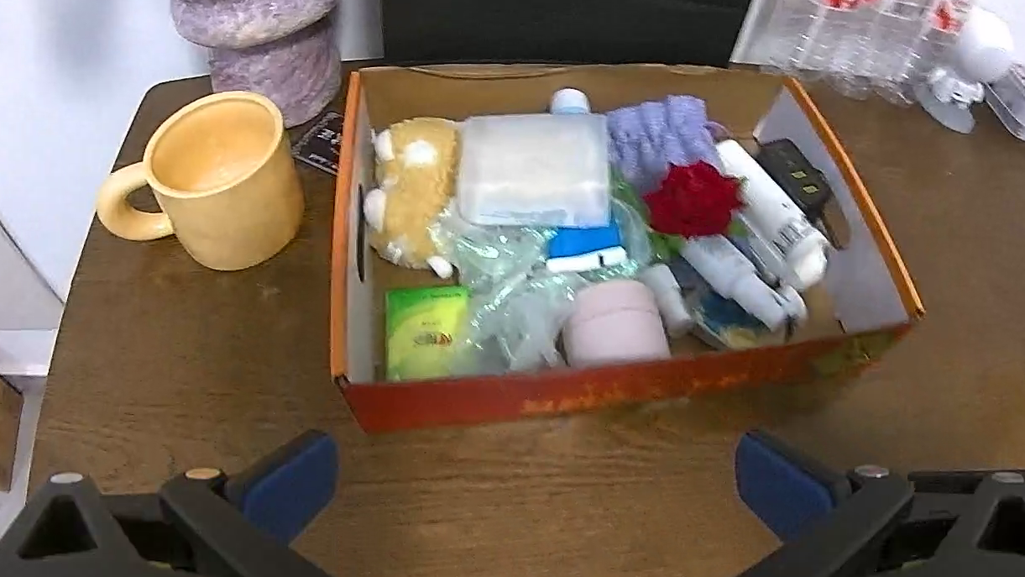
Q: After a horizontal mirror of the image, is the pink jar found to the left or right of the plush toy? Format: JSON
A: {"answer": "left"}
Q: If the wrist rolled 180 degrees so the camera is upside down, would the plush toy show up to the left or right of the pink jar? Format: JSON
A: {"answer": "right"}
Q: If the gripper ignored the item closer to the image's bottom edge, which of the green packet at pixel (428, 333) or the plush toy would it pick? Format: JSON
A: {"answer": "the plush toy"}
